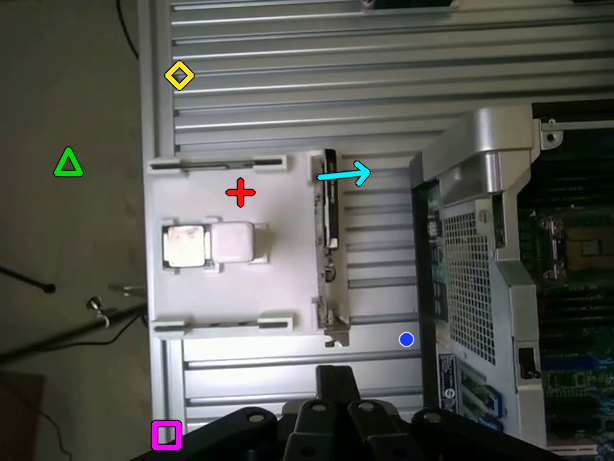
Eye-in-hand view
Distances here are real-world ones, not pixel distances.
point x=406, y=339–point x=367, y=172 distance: 18.7 cm
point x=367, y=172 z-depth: 41.7 cm
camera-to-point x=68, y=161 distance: 131.1 cm
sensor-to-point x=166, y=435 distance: 40.8 cm
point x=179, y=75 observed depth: 42.5 cm
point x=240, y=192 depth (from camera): 40.8 cm
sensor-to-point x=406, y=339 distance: 40.9 cm
